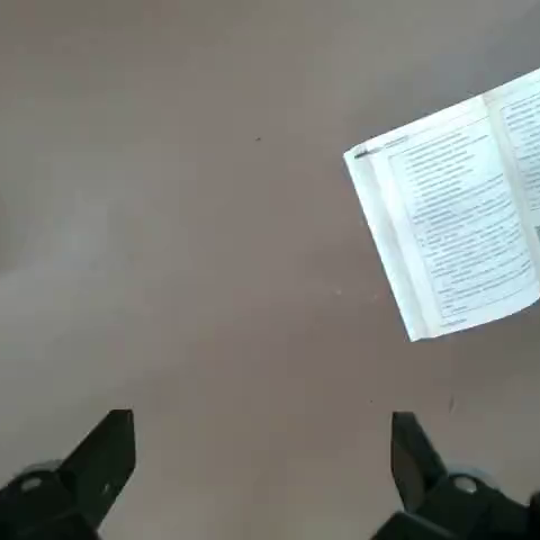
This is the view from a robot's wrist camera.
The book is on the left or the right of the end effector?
right
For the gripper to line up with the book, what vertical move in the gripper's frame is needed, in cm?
up by 9.5 centimetres
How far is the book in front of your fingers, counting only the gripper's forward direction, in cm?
33.7 centimetres
